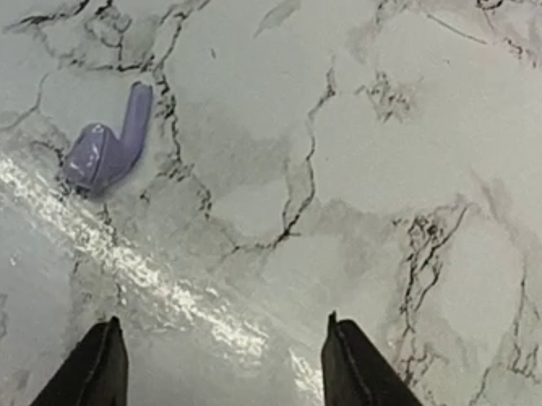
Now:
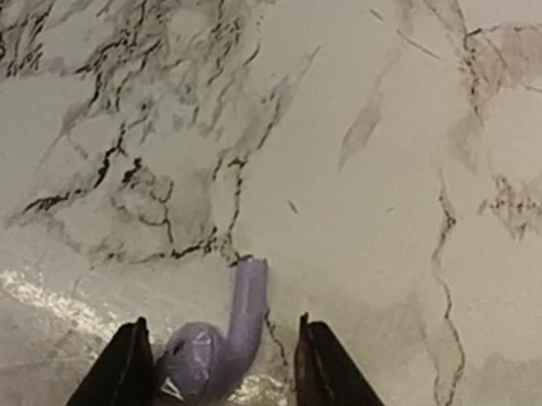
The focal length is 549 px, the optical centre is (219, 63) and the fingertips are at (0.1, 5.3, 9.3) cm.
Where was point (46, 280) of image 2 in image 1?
[24, 71]
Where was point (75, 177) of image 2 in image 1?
[62, 5]
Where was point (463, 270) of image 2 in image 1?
[330, 129]
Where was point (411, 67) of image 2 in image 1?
out of view
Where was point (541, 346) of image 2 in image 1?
[379, 205]
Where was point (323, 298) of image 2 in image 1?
[218, 120]
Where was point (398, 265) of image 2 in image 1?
[280, 112]
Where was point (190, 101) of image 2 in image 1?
out of view
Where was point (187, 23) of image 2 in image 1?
out of view
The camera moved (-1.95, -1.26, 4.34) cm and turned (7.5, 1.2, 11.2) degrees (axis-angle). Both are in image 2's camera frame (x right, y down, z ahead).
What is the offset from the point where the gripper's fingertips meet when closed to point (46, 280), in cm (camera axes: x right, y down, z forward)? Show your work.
In image 1: (24, 71)
Lens distortion: too large to triangulate
Estimated depth ≈ 10.6 cm
Right of the camera ≈ -3.7 cm
Down from the camera ≈ 4.6 cm
From the fingertips = (right, down, depth) − fingertips = (-3.7, 4.6, 10.6) − (0.1, 5.3, 9.3) = (-3.8, -0.7, 1.3) cm
Between the fingers? maybe
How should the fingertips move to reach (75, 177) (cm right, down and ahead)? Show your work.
In image 1: (62, 5)
Lens distortion: small
Without the rotation = (62, 5) rotated by (-7.5, -1.2, -11.2) degrees = (48, 109)
Shift in y = 109 − 177 = -68 px
Pixels from centre = 109 − 63 = 46 px
Depth = (focal length × move down − pixels from centre × move ahead) ÷ shift = (549 × (-1.26) − 46 × 4.34) ÷ (-68) = (-691.74 − 199.64) ÷ (-68) = -891.38 ÷ (-68) = 13.1 cm
Right of the camera ≈ -3.6 cm
Down from the camera ≈ 2.8 cm
From the fingertips = (right, down, depth) − fingertips = (-3.6, 2.8, 13.1) − (0.1, 5.3, 9.3) = (-3.7, -2.5, 3.8) cm
Between the fingers? no
